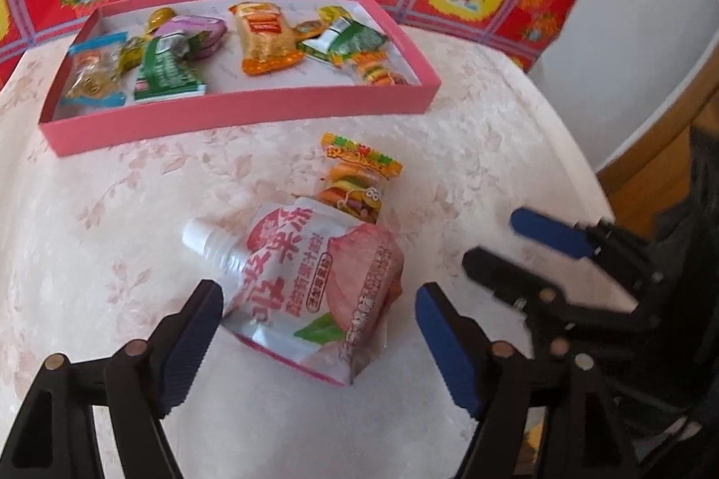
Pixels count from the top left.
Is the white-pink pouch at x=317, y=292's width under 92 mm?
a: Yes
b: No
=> a: Yes
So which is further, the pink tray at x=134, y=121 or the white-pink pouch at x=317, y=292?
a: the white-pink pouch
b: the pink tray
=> b: the pink tray
